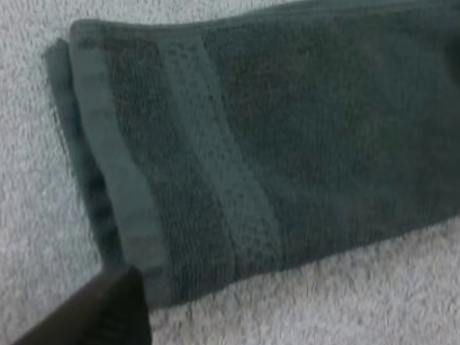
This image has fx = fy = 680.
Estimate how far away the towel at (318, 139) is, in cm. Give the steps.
Actual size ≈ 14.2 cm
Endpoints: (277, 6), (352, 248)
Size in pixels = √((352 - 277)² + (248 - 6)²) = 253 px
Depth = focal length · actual size / size in pixels = 680 · 14.2 / 253 = 38.2 cm
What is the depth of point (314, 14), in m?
0.398
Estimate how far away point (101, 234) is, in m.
0.297
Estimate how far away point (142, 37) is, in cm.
34.4
